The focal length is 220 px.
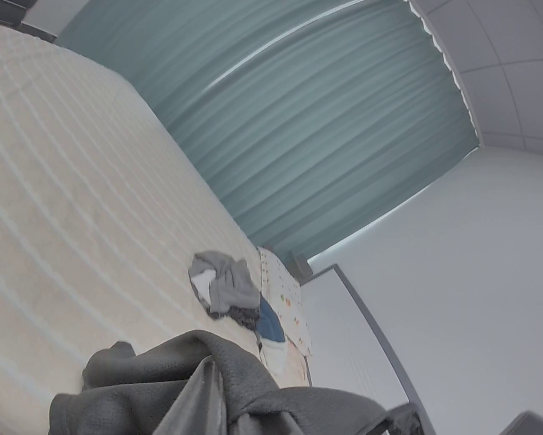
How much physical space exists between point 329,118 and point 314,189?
583mm

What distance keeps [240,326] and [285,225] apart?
1.289 m

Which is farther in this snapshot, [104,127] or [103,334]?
[104,127]

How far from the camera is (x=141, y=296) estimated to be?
369mm

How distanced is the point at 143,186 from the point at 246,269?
43.8cm

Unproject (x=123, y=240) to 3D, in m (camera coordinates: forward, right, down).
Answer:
(0.410, -0.330, 0.045)

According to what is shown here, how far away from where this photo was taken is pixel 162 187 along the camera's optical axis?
0.756 meters

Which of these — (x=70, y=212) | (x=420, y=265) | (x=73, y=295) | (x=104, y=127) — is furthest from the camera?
(x=420, y=265)

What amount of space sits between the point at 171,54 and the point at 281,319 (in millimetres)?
2044

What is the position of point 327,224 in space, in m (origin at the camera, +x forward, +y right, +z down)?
(1.940, 0.497, 0.056)

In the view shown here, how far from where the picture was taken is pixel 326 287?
1.501m

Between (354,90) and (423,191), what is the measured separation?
1.091 m

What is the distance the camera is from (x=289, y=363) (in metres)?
0.873

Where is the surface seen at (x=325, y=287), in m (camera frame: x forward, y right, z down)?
(1.509, 0.397, 0.487)

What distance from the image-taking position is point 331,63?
61.57 inches

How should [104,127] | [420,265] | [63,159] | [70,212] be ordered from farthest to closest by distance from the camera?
1. [420,265]
2. [104,127]
3. [63,159]
4. [70,212]

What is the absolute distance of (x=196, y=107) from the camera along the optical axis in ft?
5.136

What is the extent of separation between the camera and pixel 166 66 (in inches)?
56.41

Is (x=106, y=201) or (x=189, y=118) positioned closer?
(x=106, y=201)

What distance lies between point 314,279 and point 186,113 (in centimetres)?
164.5

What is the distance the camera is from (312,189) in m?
1.842

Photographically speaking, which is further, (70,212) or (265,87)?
(265,87)

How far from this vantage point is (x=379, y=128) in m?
1.737
